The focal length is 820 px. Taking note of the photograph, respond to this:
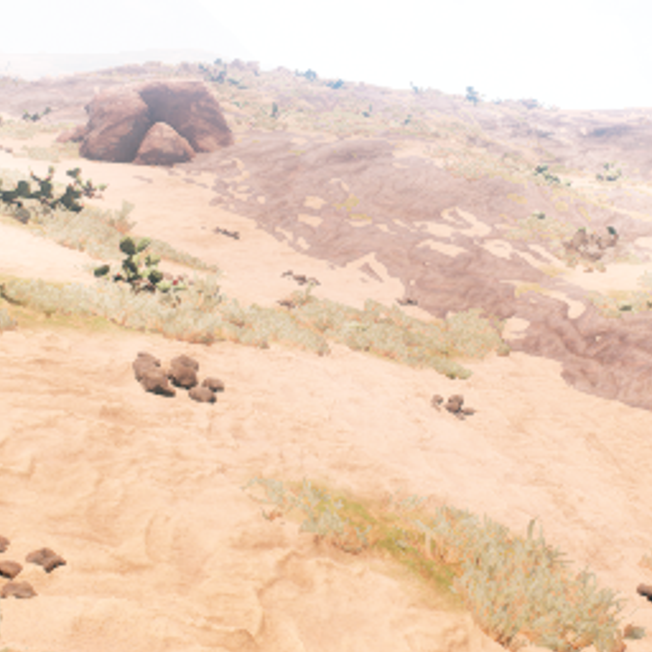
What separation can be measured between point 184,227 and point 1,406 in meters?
11.2

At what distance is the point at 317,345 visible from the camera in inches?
350

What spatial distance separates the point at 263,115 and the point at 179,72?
10232 millimetres

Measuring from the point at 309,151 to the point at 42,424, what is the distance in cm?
1721

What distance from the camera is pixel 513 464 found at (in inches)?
266

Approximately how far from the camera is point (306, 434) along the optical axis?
18.0ft

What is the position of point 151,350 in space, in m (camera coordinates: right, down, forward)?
(-1.24, 0.12, 6.17)

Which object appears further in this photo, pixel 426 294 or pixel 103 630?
pixel 426 294

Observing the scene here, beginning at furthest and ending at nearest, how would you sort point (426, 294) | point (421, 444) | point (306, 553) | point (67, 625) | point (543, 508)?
point (426, 294), point (421, 444), point (543, 508), point (306, 553), point (67, 625)

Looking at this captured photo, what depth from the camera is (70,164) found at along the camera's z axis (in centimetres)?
1869

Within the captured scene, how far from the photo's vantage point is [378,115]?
27.0 metres

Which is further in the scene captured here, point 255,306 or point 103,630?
point 255,306

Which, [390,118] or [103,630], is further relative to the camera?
[390,118]

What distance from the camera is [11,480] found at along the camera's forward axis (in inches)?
134

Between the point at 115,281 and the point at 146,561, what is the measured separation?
525cm

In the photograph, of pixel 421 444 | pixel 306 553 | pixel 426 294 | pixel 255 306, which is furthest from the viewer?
pixel 426 294

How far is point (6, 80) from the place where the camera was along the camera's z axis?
34.3 m

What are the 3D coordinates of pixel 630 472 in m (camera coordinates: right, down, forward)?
(2.86, 1.30, 7.86)

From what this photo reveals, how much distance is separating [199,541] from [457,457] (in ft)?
10.5

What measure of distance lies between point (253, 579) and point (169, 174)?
16.8 metres

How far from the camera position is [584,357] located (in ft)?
36.8

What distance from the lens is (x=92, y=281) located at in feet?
26.1

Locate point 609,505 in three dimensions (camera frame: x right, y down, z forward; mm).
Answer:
(2210, 1326, 6563)
